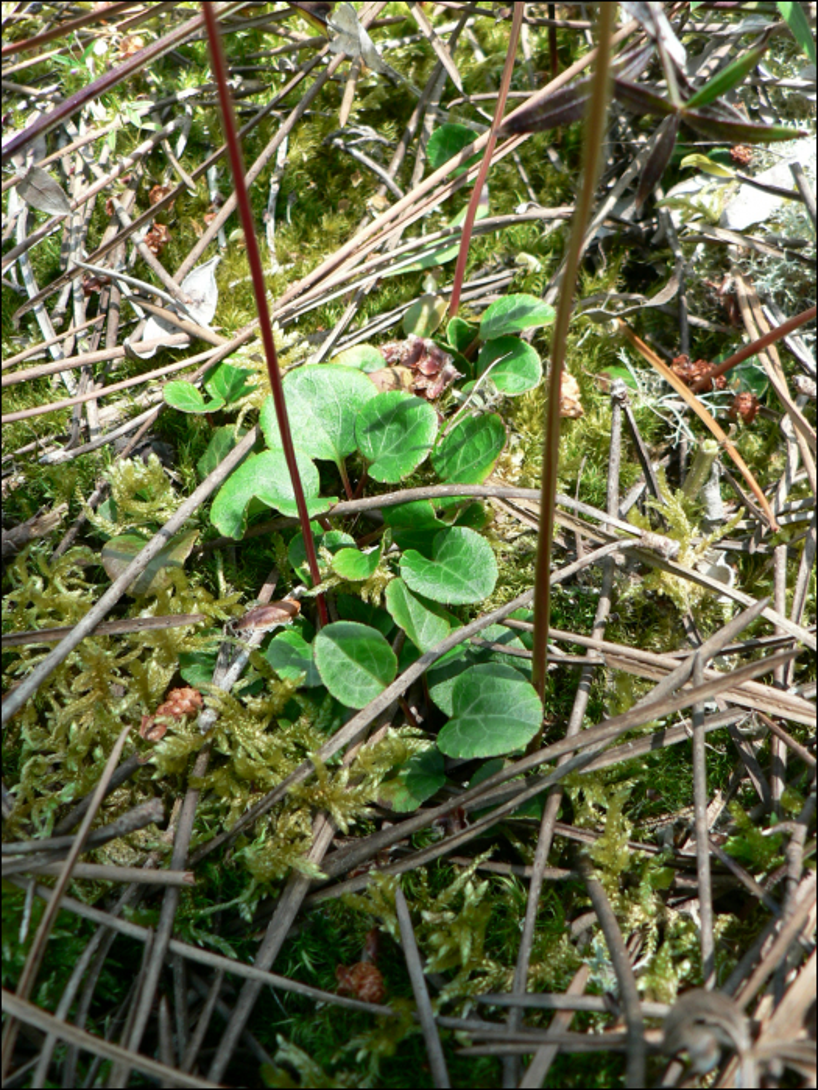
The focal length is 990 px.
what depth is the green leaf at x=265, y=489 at 18.3 cm
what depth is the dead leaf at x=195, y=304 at 21.7 cm
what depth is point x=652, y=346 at 22.7 cm
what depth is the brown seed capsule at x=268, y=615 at 18.2 cm
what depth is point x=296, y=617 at 18.7 cm
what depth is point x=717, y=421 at 21.6 cm
